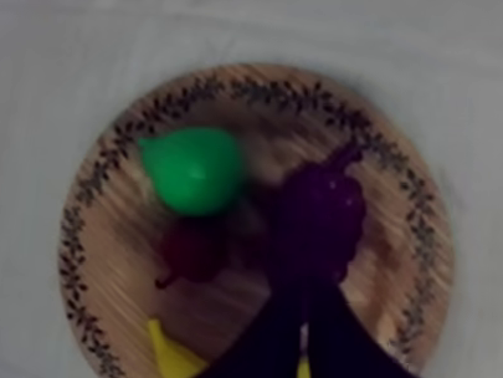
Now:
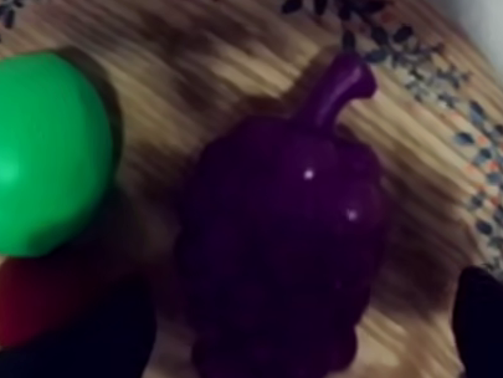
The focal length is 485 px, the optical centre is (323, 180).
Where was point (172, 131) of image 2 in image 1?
[267, 173]
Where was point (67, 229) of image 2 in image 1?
[222, 205]
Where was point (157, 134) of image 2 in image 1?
[261, 174]
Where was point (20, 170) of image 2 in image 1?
[205, 175]
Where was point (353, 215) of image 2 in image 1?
[350, 203]
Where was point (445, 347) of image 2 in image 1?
[395, 294]
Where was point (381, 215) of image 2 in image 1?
[361, 205]
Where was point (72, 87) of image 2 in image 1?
[234, 143]
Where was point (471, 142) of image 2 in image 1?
[407, 188]
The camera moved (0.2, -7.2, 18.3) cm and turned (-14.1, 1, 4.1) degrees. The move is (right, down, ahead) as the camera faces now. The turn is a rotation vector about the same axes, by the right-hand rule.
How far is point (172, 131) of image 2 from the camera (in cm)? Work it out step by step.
Same point in image 1: (267, 173)
Lens distortion: too large to triangulate
Depth ≈ 16.2 cm
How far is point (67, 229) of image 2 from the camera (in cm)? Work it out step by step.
Same point in image 1: (222, 205)
Lens distortion: too large to triangulate
Depth ≈ 13.2 cm
